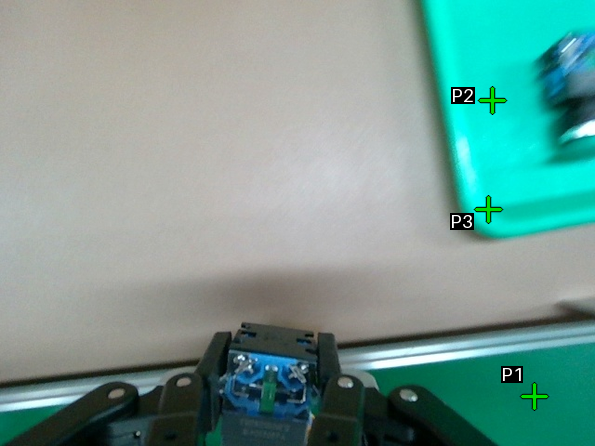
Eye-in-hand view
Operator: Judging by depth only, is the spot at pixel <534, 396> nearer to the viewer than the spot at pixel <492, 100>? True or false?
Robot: true
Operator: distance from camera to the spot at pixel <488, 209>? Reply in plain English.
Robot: Looks like 0.24 m.
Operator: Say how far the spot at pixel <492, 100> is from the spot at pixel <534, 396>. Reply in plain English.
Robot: 0.20 m
